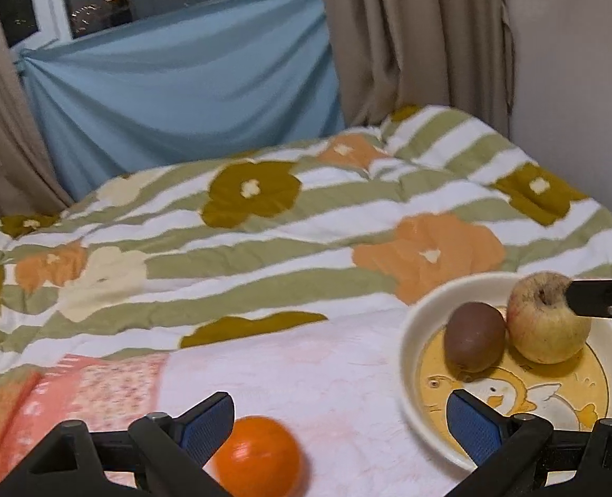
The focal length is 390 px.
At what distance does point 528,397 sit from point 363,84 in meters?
1.172

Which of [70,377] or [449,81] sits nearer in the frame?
[70,377]

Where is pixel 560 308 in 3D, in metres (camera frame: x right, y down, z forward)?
(0.185, 0.038, 0.243)

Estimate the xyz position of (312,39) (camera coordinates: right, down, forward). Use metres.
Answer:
(0.009, -0.777, 1.307)

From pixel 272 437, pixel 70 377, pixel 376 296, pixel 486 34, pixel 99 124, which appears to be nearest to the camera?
pixel 272 437

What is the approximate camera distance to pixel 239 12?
4.009 feet

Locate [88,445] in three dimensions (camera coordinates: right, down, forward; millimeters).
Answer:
(-55, 45, 77)

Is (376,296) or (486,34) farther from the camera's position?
(486,34)

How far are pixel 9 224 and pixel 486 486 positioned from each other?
1534 millimetres

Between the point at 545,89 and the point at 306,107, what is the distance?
0.868 meters

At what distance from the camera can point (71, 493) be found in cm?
5.5

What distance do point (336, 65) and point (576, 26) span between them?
30.64 inches

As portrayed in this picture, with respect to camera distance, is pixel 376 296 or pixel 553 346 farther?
pixel 376 296

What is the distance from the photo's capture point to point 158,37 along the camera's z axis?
1.219 meters

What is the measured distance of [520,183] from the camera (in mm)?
855

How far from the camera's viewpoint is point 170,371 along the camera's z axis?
348mm

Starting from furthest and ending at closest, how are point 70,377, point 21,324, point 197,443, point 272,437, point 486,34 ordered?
point 486,34 → point 21,324 → point 70,377 → point 272,437 → point 197,443

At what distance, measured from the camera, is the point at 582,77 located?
2.818ft

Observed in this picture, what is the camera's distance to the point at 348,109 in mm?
1317

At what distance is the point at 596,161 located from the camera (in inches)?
35.70

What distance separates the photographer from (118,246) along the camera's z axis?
91.7cm

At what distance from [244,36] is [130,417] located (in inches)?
52.60

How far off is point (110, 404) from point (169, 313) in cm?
41.0
